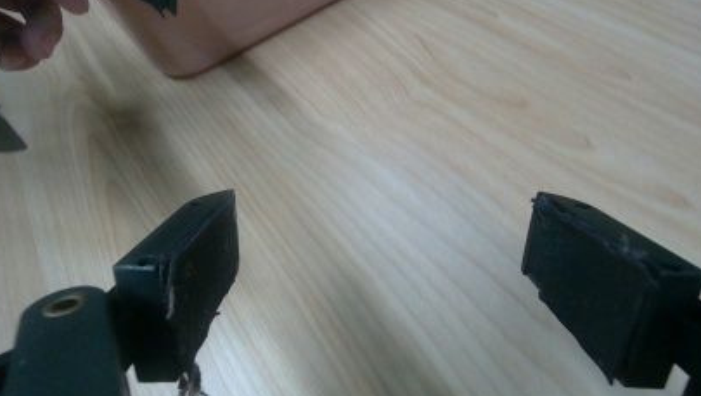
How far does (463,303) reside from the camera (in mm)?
163

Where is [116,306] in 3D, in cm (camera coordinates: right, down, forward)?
(-4.0, 1.9, 6.3)

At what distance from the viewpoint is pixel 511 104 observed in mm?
226

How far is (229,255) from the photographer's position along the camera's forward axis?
0.292 ft

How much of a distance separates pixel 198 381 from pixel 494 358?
121 mm

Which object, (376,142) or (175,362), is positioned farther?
(376,142)

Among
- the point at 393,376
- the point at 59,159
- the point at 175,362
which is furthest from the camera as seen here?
the point at 59,159

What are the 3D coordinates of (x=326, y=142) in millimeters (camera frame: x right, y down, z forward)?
(-14, -33, 222)

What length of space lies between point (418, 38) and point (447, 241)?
6.41 inches

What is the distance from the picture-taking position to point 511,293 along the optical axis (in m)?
0.164

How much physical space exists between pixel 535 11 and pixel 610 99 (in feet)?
0.323

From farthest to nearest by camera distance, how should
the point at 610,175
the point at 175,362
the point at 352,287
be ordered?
1. the point at 610,175
2. the point at 352,287
3. the point at 175,362

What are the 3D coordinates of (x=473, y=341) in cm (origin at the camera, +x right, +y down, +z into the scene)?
(5.0, 5.9, 15.4)

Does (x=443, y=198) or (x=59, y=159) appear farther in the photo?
(x=59, y=159)

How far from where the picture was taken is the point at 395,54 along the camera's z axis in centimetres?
26.3

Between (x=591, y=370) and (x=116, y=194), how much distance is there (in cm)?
24.7

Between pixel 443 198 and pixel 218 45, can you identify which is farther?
pixel 218 45

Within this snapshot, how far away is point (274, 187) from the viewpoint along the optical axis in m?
0.207

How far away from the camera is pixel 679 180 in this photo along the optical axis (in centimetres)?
18.7

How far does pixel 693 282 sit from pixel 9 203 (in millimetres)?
301

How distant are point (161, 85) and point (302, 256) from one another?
0.178 meters

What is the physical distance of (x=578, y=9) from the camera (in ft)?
0.893

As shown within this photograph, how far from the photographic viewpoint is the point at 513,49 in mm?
254
